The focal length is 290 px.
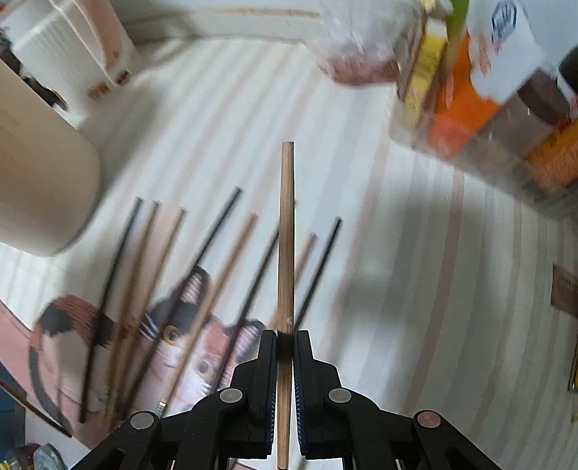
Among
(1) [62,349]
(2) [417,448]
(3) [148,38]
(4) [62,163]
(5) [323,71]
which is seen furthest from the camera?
(3) [148,38]

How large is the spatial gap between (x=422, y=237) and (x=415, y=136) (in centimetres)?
11.6

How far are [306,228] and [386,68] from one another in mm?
230

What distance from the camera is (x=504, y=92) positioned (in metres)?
0.166

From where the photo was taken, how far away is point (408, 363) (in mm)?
219

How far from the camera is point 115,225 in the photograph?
0.280 meters

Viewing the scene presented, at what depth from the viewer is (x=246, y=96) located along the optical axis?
1.058ft

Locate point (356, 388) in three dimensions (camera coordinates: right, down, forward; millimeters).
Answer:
(59, 130, 216)

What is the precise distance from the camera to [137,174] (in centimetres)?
29.8

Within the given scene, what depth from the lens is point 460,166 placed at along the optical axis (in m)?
0.277

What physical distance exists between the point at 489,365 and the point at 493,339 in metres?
0.026

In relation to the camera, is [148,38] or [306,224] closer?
[306,224]

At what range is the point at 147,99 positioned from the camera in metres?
0.340

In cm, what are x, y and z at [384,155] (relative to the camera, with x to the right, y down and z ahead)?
(10.0, -8.6, 28.5)

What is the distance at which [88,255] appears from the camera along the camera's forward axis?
0.272 m

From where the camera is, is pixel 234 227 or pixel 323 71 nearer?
pixel 234 227

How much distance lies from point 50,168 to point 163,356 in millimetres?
205

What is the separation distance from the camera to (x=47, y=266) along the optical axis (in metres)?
0.273

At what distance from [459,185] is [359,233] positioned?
0.133 meters

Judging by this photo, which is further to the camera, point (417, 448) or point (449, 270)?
point (449, 270)

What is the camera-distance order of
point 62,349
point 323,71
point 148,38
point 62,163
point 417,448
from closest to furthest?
point 417,448, point 62,163, point 62,349, point 323,71, point 148,38

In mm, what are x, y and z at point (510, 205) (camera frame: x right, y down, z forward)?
(258, -43, 262)

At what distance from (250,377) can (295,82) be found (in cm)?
33.9
